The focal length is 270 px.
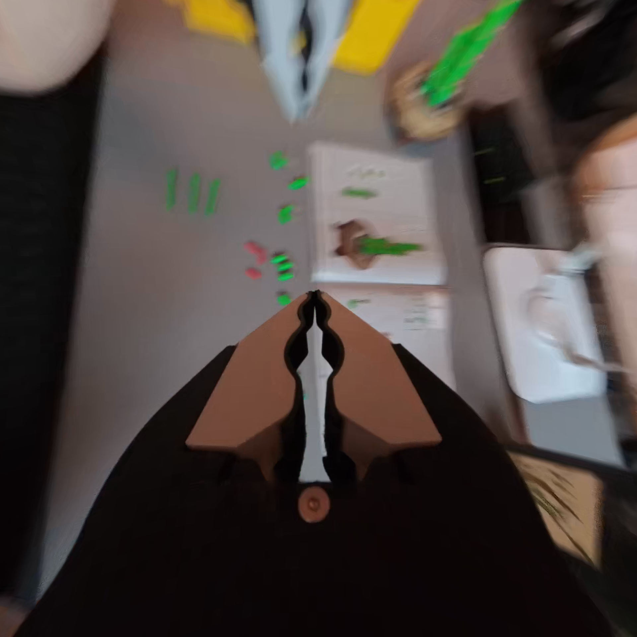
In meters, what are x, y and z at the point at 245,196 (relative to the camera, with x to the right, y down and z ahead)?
(-0.088, -0.147, 0.322)

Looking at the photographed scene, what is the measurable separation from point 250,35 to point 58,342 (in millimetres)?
441

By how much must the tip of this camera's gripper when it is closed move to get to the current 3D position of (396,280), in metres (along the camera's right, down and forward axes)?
(0.104, -0.037, 0.196)

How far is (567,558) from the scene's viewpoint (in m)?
0.219

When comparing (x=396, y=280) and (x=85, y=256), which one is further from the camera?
(x=396, y=280)

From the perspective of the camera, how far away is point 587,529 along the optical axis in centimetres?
21.5

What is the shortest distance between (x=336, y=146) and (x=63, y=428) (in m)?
0.439

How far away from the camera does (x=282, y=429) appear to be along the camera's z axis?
0.227 ft

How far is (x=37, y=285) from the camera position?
235mm

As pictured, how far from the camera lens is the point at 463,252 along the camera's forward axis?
0.391 m

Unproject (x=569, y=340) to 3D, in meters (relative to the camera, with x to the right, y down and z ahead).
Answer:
(0.374, 0.032, 0.398)

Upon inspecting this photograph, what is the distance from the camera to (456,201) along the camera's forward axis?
0.406 meters

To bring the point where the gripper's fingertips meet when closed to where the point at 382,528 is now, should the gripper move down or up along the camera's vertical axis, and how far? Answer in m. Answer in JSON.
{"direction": "down", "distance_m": 0.050}

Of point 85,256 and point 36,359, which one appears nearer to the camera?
point 36,359

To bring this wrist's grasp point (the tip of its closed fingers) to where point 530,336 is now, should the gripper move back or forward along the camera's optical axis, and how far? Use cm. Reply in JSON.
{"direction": "forward", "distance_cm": 23.4}

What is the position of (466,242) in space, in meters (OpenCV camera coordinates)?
(0.220, -0.113, 0.397)

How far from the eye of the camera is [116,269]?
27.2 cm

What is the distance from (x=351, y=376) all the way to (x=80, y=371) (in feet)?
0.929

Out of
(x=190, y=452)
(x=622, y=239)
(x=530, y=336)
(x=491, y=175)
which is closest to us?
(x=190, y=452)

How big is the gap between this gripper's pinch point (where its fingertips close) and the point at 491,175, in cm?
43.6

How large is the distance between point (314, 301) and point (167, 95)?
37.1cm

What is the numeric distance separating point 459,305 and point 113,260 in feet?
1.373

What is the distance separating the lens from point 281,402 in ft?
0.246

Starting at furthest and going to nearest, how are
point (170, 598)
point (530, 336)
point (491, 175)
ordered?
1. point (491, 175)
2. point (530, 336)
3. point (170, 598)

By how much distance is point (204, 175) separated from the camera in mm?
315

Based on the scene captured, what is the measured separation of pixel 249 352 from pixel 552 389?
1.517 ft

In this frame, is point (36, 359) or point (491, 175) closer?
point (36, 359)
